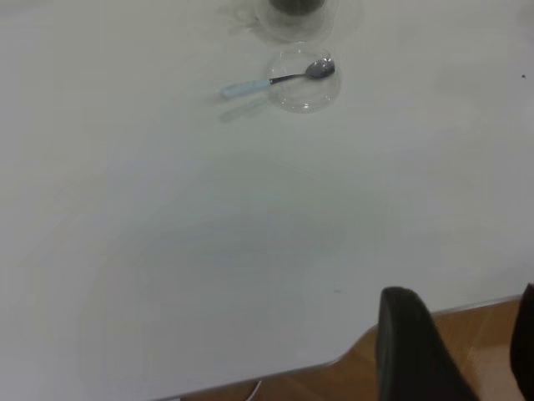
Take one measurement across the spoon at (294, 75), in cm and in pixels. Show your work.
Physical size ≈ 13.0 cm
Edges: (223, 97), (334, 64)
Size in the image = √((334 - 223)² + (97 - 64)²) = 116 px
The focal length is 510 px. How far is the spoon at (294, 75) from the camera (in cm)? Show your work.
Depth = focal length · physical size / size in the image = 510 · 13.0 / 116 = 57.2 cm
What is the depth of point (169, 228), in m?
0.499
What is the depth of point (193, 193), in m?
0.515
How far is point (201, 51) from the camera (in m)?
0.593
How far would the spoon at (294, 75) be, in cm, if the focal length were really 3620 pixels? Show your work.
Depth = focal length · physical size / size in the image = 3620 · 13.0 / 116 = 405.7 cm
